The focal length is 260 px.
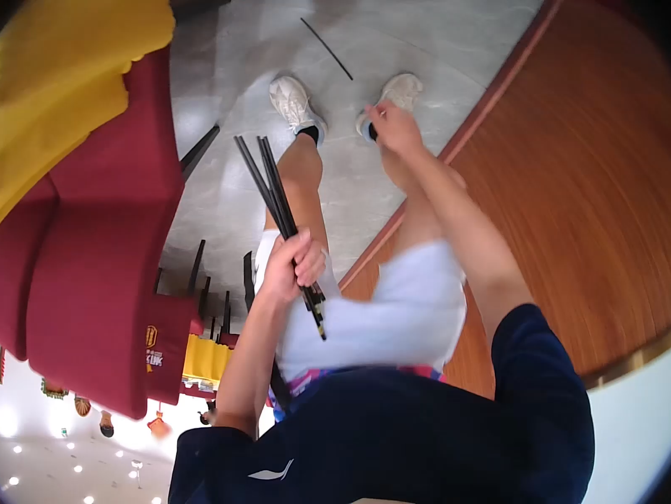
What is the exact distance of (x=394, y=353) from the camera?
0.435m

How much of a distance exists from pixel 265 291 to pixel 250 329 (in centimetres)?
6.6

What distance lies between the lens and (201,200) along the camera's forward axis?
3.761 ft

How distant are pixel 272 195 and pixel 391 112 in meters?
0.274

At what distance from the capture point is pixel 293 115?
2.336 ft

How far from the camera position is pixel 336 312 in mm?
415

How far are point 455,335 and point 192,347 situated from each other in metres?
1.705

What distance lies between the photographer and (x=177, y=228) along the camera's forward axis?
1311mm

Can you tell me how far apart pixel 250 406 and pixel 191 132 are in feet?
3.089

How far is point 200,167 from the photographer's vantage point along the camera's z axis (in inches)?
38.44

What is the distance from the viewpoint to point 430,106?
2.483ft

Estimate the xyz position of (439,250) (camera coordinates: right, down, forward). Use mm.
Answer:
(169, -3, 395)

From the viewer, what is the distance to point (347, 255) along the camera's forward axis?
1579 mm

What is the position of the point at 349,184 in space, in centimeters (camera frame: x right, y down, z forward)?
(6.2, -29.9, 112.4)

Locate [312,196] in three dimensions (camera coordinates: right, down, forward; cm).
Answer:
(-4.4, -10.4, 47.9)

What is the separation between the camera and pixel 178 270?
165.2cm
